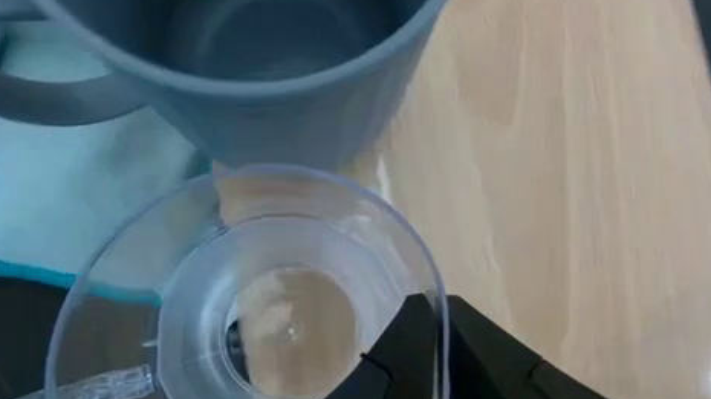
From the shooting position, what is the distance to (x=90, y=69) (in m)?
0.189

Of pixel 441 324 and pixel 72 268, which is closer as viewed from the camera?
pixel 441 324

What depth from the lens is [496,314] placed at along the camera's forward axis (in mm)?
169

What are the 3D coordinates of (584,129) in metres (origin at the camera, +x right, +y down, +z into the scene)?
(0.085, -0.026, 0.178)

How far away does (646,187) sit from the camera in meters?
0.178

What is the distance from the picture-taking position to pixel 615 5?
184mm

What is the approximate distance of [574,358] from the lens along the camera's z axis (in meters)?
0.169

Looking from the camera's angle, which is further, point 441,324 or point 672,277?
point 672,277

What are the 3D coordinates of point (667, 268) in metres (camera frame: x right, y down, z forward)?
(0.117, 0.026, 0.175)

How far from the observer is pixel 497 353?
0.072 metres

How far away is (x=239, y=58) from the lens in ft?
0.592

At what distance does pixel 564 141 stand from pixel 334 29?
0.305ft

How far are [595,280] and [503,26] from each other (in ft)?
0.322

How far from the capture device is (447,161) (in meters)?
0.173

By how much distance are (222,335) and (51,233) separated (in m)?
0.094

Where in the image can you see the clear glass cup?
(254, 321)

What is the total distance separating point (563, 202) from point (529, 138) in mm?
26

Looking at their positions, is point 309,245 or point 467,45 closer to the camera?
point 309,245
